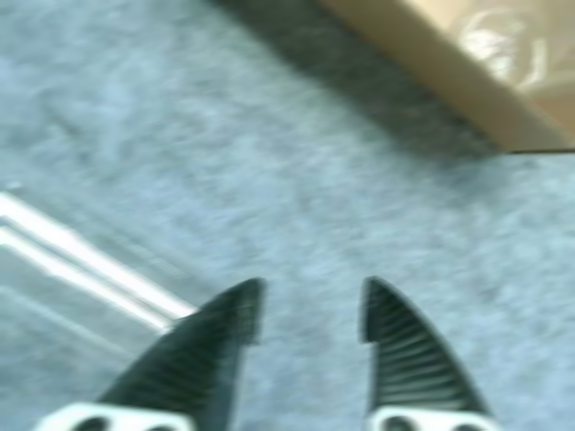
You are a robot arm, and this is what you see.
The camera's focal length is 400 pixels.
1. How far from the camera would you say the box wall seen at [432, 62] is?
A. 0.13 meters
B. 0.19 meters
A
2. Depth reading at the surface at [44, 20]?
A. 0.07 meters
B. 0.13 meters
B
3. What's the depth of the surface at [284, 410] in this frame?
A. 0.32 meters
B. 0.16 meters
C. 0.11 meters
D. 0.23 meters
B
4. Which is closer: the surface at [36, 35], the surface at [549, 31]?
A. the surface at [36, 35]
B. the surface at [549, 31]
A
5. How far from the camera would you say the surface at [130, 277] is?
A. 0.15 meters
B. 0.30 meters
A
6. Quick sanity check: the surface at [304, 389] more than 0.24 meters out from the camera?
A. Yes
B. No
B
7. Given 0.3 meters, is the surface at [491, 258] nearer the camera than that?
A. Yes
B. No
A
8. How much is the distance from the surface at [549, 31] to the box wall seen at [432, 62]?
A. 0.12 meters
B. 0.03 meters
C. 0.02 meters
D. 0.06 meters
D
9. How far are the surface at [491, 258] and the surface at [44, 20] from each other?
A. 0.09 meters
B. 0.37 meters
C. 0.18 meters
C
